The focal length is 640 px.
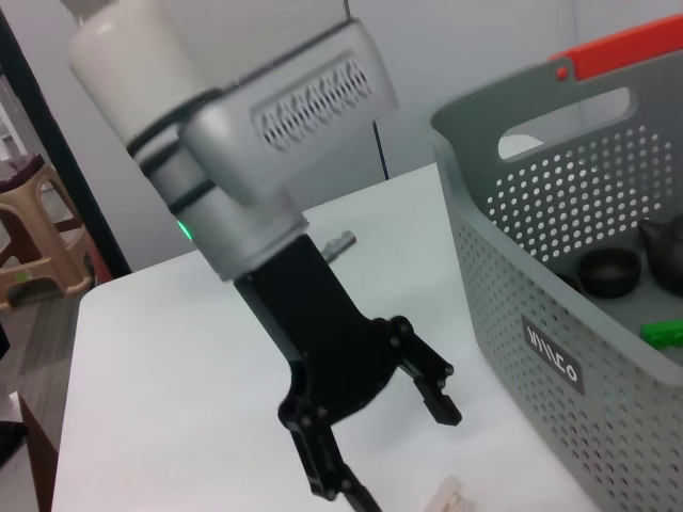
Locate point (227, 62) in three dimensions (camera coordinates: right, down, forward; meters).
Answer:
(-0.151, -0.249, 0.819)

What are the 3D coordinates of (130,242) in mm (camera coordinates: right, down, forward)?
(-296, -23, 888)

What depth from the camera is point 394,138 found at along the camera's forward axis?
921 millimetres

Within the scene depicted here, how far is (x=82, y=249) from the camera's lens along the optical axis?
2407 mm

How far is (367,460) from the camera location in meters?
0.452

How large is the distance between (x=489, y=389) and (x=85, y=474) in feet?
1.056

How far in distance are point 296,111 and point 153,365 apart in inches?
15.58

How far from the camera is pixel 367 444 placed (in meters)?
0.464

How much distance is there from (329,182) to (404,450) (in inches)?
21.61

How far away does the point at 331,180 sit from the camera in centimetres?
93.6

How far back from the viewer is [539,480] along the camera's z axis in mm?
404

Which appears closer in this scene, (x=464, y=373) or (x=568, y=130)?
(x=464, y=373)

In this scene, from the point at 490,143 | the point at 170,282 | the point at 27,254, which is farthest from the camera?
the point at 27,254

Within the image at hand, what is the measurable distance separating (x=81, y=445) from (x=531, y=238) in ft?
1.343

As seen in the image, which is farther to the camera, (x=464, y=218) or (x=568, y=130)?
(x=568, y=130)

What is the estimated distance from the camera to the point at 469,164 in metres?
0.474

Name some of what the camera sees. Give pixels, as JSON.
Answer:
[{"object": "block", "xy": [447, 497]}]

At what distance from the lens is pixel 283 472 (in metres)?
0.464
